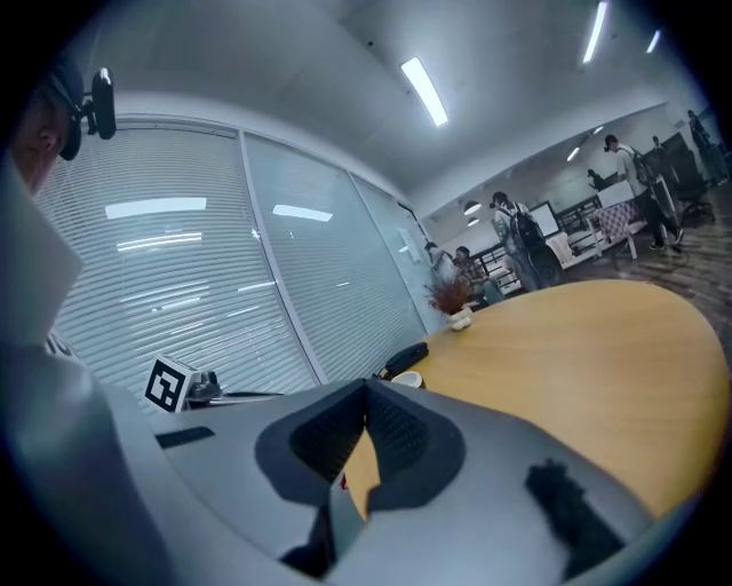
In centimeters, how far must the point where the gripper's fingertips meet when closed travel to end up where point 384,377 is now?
54.7

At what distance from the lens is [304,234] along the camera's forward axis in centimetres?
85.4

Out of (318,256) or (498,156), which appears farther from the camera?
(498,156)

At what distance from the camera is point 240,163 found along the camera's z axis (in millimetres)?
672

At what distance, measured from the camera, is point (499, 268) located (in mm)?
2776

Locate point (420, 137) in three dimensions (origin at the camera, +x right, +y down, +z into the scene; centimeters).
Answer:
(93.4, -279.2, 239.4)

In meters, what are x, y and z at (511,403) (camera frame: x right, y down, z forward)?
(0.271, 0.207, 0.235)

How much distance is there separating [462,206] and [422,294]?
3.712m

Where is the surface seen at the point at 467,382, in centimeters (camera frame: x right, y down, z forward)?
(24.9, 22.4, 37.0)

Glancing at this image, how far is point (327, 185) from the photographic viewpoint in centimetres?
120.5

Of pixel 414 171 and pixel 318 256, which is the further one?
pixel 414 171

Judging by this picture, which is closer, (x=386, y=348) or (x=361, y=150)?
(x=386, y=348)

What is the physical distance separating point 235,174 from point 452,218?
4.791m

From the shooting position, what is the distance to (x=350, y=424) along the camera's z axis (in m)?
0.086

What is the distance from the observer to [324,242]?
3.107ft

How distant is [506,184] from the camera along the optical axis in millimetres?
3021

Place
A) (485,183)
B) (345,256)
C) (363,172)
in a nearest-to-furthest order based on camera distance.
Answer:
(345,256)
(363,172)
(485,183)

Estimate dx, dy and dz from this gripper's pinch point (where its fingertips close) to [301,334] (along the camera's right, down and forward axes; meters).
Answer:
(-0.250, 0.106, 0.523)

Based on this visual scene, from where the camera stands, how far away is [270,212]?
72.9cm

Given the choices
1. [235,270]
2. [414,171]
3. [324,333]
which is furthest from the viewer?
[414,171]

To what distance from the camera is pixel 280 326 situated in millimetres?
601

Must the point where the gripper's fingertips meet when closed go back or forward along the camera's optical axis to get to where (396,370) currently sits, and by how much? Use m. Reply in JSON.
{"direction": "forward", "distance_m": 0.483}

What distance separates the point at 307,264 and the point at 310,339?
1.160ft

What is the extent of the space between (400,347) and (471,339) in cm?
60.0

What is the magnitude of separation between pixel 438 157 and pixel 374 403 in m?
4.089

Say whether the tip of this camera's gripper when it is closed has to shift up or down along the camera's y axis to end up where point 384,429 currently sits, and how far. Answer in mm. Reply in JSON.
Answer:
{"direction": "down", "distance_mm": 22}

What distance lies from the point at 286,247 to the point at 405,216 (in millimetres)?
2281
